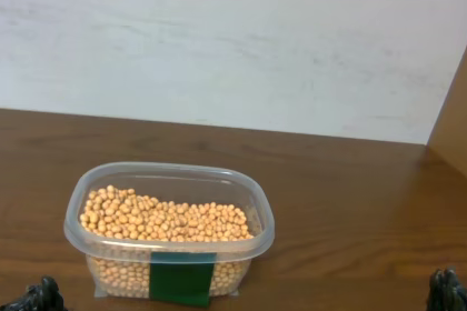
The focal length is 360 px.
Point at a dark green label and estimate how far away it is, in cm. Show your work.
Location: (181, 269)
Endpoints: (151, 277), (211, 280)
Size in the image = √((211 − 151)² + (280 − 277)²) = 60 px
Physical size ≈ 4.5 cm
Depth = focal length × physical size ÷ size in the image = 360 × 4.5 ÷ 60 = 27.0 cm
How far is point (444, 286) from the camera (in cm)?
8.5
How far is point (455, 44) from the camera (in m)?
0.62
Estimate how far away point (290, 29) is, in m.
0.56
